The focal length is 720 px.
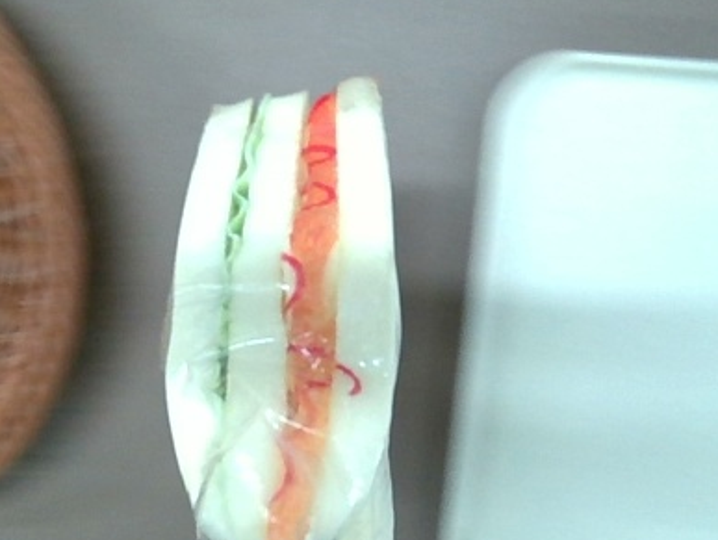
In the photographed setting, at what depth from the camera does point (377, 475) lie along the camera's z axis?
146 mm

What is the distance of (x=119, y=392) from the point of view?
364 millimetres

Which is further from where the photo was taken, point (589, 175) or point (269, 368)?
point (589, 175)

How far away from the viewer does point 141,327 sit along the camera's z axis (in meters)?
0.358

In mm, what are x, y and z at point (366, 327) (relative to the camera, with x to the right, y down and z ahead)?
(2, 12, 154)

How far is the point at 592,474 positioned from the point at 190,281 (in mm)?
264

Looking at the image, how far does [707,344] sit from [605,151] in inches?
4.05

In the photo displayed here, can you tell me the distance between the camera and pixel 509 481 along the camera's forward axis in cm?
35.7

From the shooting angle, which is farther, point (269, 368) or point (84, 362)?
point (84, 362)

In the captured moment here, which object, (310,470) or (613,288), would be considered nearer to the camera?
(310,470)

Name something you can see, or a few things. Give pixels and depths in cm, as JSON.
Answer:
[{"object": "wrapped sandwich", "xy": [286, 394], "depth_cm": 14.8}]

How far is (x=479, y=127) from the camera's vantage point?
1.105 feet

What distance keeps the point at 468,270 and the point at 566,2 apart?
4.95 inches

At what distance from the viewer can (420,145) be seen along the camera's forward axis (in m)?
0.340

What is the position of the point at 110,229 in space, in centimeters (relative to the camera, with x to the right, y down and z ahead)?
(-12.3, -2.0, 35.2)

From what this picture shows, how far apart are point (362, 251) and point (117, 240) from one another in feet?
0.740

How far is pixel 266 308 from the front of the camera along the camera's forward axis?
0.517 ft

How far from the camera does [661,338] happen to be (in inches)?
13.48
